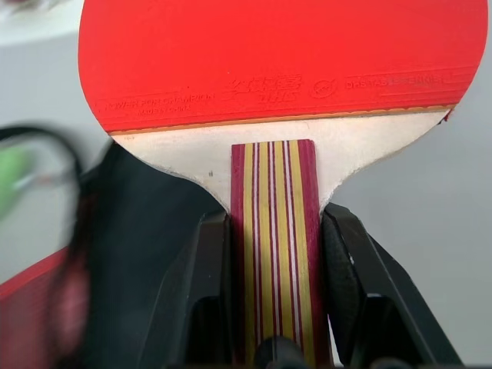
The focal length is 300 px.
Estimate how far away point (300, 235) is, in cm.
7.9
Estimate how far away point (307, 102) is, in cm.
10.2
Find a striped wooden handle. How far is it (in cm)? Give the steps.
Pixel: (274, 230)
Endpoints: (270, 141), (282, 335)
Span in pixels = sqrt((282 - 270)^2 + (335 - 141)^2) = 194 px
Physical span ≈ 5.4 cm
Distance from the camera = focal length * physical span / span in pixels = 300 * 5.4 / 194 = 8.4 cm
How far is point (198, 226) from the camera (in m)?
0.080
